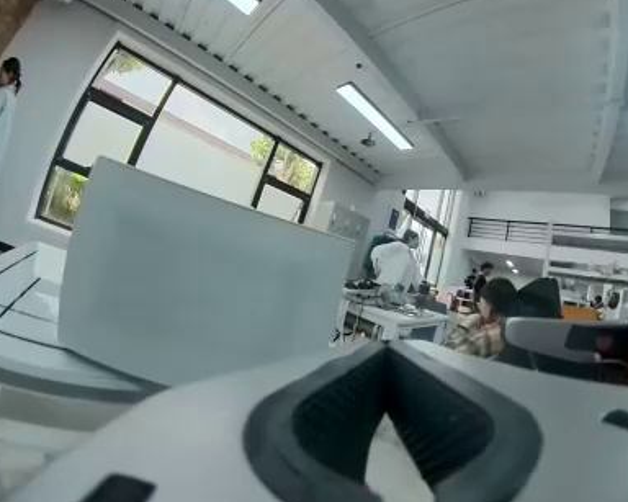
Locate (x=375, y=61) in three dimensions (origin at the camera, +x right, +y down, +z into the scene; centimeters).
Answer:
(45.3, -166.3, 175.0)

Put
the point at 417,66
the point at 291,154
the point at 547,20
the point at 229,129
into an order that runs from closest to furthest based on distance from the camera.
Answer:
the point at 547,20, the point at 417,66, the point at 229,129, the point at 291,154

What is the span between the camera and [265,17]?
178.6 centimetres

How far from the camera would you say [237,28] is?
6.643 ft

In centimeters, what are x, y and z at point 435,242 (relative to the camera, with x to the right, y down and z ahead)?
(278.1, -15.0, 521.6)

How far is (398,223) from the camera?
16.863 ft

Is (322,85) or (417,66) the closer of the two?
(417,66)

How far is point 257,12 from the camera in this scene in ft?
5.728

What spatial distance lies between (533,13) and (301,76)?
7.990 feet

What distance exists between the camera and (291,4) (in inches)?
61.62

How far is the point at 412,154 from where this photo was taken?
355.8 cm

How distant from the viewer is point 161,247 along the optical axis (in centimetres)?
31.3

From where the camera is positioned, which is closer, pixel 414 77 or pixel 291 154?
pixel 414 77

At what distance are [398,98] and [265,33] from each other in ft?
5.023

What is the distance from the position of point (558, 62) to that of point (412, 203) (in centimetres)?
421.1

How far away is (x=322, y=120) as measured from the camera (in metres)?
3.434

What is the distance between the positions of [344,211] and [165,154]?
8.527 ft
